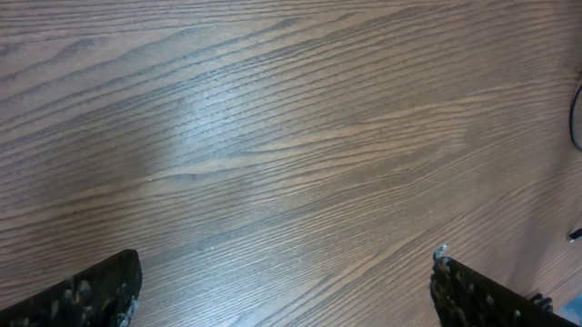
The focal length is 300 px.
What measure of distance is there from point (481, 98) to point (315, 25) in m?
0.272

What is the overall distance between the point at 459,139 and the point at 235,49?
32.0 centimetres

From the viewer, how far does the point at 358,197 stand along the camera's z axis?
350mm

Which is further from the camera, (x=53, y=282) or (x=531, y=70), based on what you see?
(x=531, y=70)

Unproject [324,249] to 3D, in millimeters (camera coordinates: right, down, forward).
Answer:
(37, 97, 338)

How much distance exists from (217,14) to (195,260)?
0.764 feet

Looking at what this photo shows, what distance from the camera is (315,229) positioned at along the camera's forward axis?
331mm

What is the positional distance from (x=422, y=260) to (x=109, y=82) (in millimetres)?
414

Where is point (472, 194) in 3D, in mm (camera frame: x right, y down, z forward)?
(262, 45, 426)

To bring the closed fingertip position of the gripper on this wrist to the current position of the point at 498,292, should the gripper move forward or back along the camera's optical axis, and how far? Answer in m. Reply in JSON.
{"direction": "back", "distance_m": 0.026}

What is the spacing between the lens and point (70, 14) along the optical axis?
0.231 metres

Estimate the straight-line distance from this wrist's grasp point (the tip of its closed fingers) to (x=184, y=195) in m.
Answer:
0.205

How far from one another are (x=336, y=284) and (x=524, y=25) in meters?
0.467

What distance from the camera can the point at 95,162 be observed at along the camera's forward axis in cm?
24.6

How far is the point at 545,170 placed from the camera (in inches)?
19.25

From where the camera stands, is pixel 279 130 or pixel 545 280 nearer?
pixel 279 130

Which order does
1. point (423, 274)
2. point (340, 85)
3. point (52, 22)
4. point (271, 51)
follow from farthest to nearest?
point (423, 274)
point (340, 85)
point (271, 51)
point (52, 22)

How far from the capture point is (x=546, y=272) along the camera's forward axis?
51.7cm

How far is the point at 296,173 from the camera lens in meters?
0.317

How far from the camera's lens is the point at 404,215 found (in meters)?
0.379

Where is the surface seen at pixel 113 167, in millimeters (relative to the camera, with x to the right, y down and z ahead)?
(-153, 3, 251)

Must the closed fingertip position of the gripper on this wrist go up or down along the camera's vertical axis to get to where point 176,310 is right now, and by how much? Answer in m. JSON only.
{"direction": "down", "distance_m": 0.106}

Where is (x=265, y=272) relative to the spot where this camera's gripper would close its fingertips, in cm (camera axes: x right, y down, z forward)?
(-2.7, 8.2, 21.7)

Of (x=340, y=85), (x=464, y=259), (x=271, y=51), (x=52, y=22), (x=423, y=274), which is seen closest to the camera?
(x=52, y=22)

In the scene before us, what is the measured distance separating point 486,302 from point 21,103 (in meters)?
0.308

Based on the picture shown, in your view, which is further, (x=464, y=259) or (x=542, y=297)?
(x=542, y=297)

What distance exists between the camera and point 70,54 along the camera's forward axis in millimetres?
233
